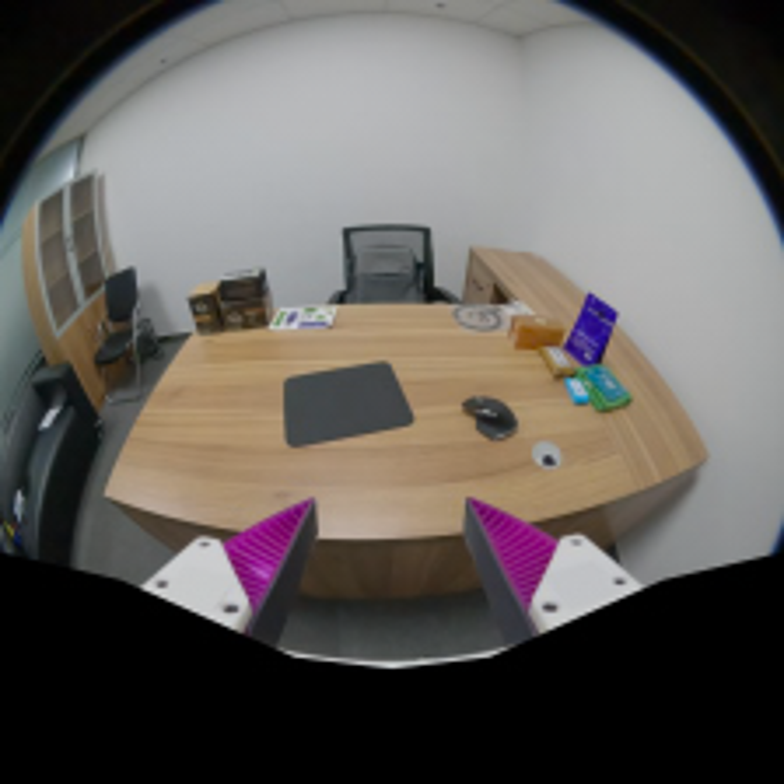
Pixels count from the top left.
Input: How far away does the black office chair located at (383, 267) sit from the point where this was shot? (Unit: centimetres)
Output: Roughly 127.8cm.
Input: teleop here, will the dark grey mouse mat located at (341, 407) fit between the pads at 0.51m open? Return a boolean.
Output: True
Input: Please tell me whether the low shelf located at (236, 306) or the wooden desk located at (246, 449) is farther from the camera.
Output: The low shelf.
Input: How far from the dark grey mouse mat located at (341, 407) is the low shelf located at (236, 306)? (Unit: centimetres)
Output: Roughly 49.2cm.
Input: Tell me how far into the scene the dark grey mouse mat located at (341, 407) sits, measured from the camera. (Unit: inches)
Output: Roughly 24.8in.
